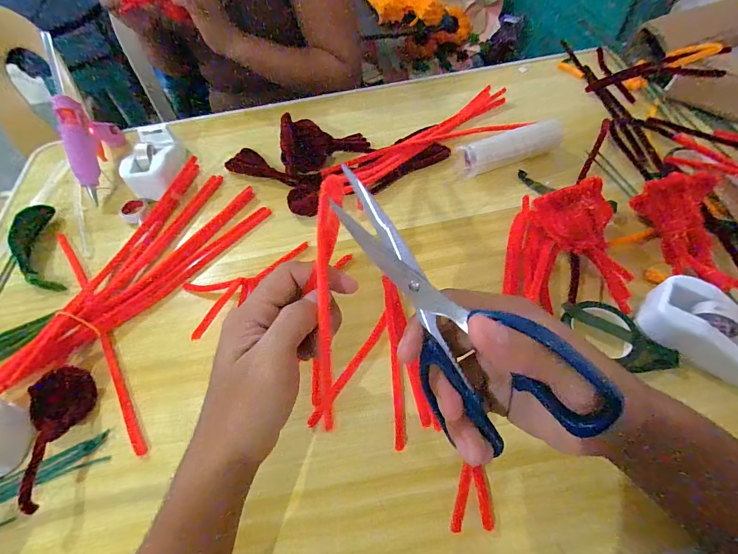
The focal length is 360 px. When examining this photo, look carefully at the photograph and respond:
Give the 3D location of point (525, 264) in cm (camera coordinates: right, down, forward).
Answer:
(15.3, -1.2, 34.9)

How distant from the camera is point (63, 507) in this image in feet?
0.883

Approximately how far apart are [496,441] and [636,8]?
0.850 m

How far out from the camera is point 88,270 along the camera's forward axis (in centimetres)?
38.4

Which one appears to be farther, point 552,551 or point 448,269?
point 448,269

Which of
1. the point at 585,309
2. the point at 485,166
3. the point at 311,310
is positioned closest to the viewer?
the point at 311,310

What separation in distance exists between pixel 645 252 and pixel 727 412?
151 millimetres

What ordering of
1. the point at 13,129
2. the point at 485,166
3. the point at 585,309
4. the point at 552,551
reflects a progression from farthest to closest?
the point at 13,129 > the point at 485,166 > the point at 585,309 > the point at 552,551

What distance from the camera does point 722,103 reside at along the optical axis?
429 millimetres

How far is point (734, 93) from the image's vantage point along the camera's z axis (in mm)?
416

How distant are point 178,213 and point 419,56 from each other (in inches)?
35.47

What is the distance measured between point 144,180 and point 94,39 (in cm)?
123.4

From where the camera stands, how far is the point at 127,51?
828 millimetres

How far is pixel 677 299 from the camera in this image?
0.957 feet

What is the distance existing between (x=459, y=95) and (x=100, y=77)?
1.416 metres

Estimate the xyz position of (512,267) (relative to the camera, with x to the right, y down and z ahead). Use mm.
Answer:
(142, -10, 353)

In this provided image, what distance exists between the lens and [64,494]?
274 millimetres

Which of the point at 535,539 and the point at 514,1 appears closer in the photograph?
the point at 535,539

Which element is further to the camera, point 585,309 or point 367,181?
point 367,181

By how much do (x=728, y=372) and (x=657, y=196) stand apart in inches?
6.50

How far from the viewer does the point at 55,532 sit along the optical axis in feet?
0.857

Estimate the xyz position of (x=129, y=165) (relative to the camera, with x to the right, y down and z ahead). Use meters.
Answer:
(-0.280, -0.131, 0.418)

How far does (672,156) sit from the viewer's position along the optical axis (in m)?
0.405
